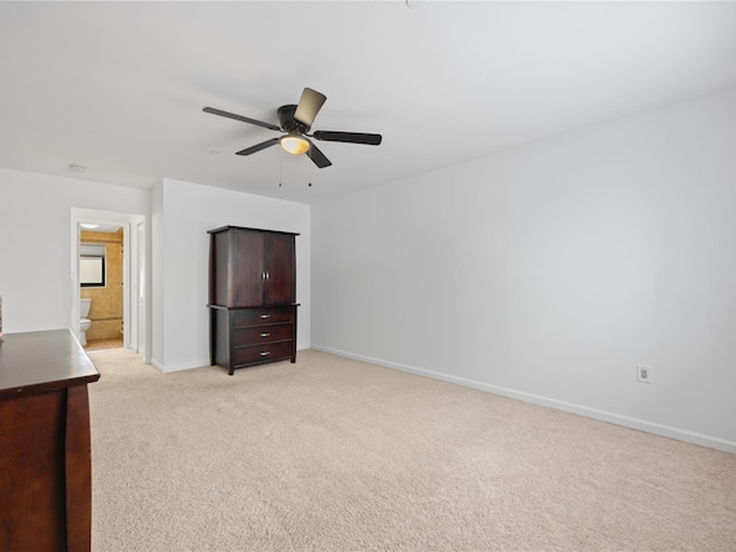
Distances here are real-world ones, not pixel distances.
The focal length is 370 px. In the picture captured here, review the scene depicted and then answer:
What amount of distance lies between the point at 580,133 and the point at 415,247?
194 cm

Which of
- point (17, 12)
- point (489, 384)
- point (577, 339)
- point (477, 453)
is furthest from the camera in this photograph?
point (489, 384)

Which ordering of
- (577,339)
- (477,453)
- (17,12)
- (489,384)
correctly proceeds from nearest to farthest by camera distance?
(17,12) → (477,453) → (577,339) → (489,384)

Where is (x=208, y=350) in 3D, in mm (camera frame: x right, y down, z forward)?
(-2070, 975, 4780)

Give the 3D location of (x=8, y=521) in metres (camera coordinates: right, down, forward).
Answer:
(-0.97, 0.67, 0.98)

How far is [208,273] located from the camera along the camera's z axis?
4.78 metres

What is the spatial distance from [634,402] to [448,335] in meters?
1.70

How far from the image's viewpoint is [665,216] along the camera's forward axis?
278cm

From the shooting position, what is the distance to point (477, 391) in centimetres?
380

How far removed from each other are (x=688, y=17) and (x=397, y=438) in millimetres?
2858

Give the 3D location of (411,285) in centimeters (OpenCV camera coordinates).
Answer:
(52, 11, 449)

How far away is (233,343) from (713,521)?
415cm

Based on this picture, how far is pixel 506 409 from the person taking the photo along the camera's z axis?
3.28 m

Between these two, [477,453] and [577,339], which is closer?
[477,453]

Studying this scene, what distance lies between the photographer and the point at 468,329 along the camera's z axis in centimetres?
394

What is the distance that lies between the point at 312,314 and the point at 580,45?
4.74 m

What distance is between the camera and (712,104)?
261 cm

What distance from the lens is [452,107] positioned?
2745mm

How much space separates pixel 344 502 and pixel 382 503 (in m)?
0.19

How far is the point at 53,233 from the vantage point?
166 inches

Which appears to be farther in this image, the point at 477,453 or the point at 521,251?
the point at 521,251

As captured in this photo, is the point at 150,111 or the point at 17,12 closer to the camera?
the point at 17,12

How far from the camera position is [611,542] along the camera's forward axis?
167cm
